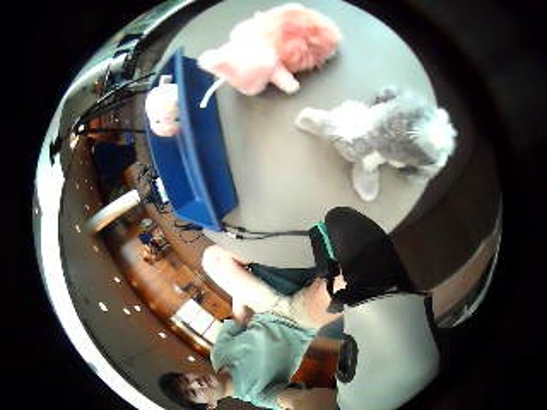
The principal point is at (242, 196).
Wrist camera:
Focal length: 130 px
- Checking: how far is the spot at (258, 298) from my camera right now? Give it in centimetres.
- Approx. 46.0 cm.
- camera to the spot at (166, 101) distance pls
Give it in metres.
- Approx. 0.192 m.
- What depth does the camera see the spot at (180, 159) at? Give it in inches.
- Approx. 14.4 in.
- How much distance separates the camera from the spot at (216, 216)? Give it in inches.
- Approx. 10.3 in.
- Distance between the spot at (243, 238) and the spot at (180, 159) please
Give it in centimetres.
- Approx. 30.0 cm.
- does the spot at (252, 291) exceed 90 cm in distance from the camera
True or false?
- False.
